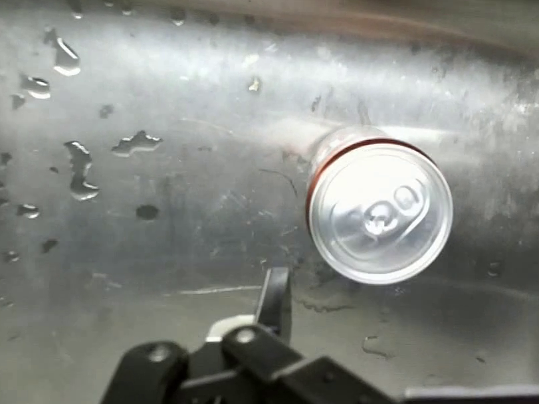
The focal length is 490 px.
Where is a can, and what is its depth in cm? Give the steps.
Location: (380, 197)
Edge pixels: (369, 284), (389, 137)
Span in the image = √((389 - 369)² + (284 - 137)²) = 148 px
Real span ≈ 5.6 cm
Depth = focal length × real span / span in the image = 490 × 5.6 / 148 = 18.5 cm
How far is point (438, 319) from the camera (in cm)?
31.0
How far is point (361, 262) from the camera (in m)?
0.186
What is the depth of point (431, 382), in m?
0.322
